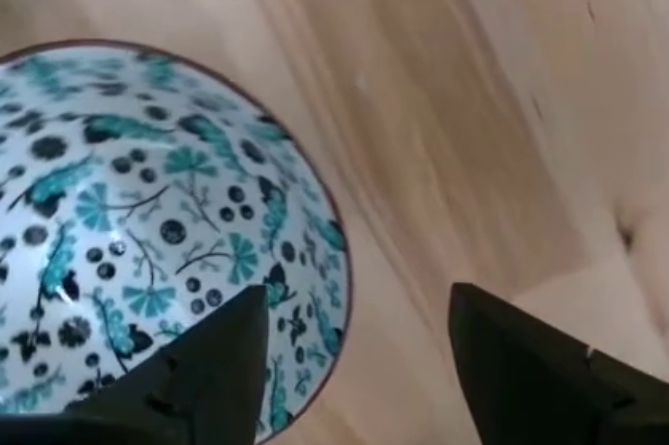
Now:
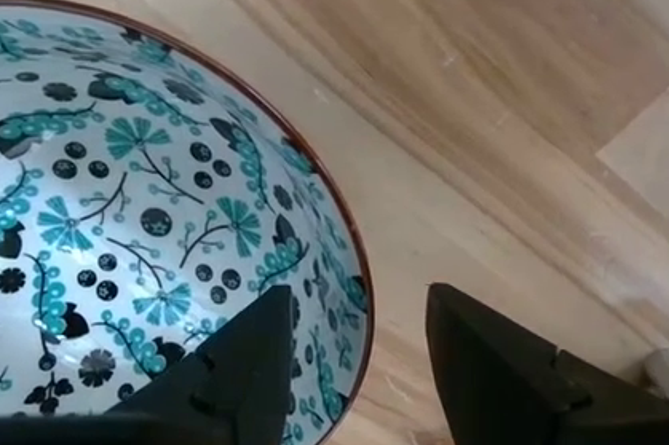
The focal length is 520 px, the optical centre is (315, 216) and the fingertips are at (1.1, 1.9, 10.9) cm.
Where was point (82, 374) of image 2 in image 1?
[61, 332]
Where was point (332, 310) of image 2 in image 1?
[302, 347]
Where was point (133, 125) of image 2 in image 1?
[194, 155]
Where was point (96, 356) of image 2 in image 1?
[77, 322]
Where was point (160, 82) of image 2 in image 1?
[239, 138]
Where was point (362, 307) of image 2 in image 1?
[332, 351]
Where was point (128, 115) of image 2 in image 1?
[195, 147]
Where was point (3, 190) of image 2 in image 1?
[67, 163]
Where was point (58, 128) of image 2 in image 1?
[135, 134]
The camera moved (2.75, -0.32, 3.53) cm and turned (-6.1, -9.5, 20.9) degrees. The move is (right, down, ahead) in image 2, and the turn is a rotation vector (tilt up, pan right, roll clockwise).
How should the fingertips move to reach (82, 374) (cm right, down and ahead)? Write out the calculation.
Same point in image 1: (61, 332)
Lens distortion: small
With the camera's turn undone = (61, 332) rotated by (6.1, 9.5, -20.9) degrees = (206, 332)
Parallax in x = 206 − 82 = 124 px
Pixels from centre = 206 − 315 = -109 px
Depth = (focal length × move right − pixels from centre × move ahead) ÷ parallax = (520 × 2.75 − (-109) × 3.53) ÷ 124 = (1430 − (-384.77)) ÷ 124 = 1814.77 ÷ 124 = 14.6 cm
Right of the camera = (x − centre x) × depth ÷ focal length = (82 − 315) × 14.6 ÷ 520 = -6.5 cm
Down from the camera = (y − centre y) × depth ÷ focal length = (374 − 216) × 14.6 ÷ 520 = 4.4 cm
Offset = (right, down, depth) − fingertips = (-6.5, 4.4, 14.6) − (1.1, 1.9, 10.9) = (-7.6, 2.5, 3.7) cm
Between the fingers? no
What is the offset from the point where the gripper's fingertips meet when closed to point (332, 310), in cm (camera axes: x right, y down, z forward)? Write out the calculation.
Same point in image 1: (302, 347)
Lens distortion: small
With the camera's turn undone = (302, 347) rotated by (6.1, 9.5, -20.9) degrees = (424, 273)
Parallax in x = 424 − 332 = 92 px
Pixels from centre = 424 − 315 = 109 px
Depth = (focal length × move right − pixels from centre × move ahead) ÷ parallax = (520 × 2.75 − 109 × 3.53) ÷ 92 = (1430 − 384.77) ÷ 92 = 1045.23 ÷ 92 = 11.4 cm
Right of the camera = (x − centre x) × depth ÷ focal length = (332 − 315) × 11.4 ÷ 520 = 0.4 cm
Down from the camera = (y − centre y) × depth ÷ focal length = (310 − 216) × 11.4 ÷ 520 = 2.1 cm
Offset = (right, down, depth) − fingertips = (0.4, 2.1, 11.4) − (1.1, 1.9, 10.9) = (-0.7, 0.2, 0.5) cm
Between the fingers? yes
